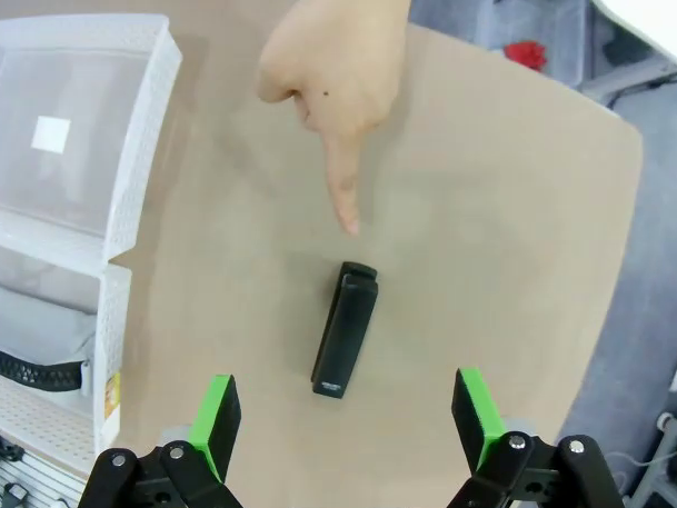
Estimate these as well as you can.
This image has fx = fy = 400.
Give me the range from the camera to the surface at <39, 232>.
311 millimetres.
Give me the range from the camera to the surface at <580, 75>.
1060 millimetres.
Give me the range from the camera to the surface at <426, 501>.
394 millimetres.
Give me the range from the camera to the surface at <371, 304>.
313 millimetres.
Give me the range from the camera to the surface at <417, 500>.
394 millimetres.
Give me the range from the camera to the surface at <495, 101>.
350 millimetres.
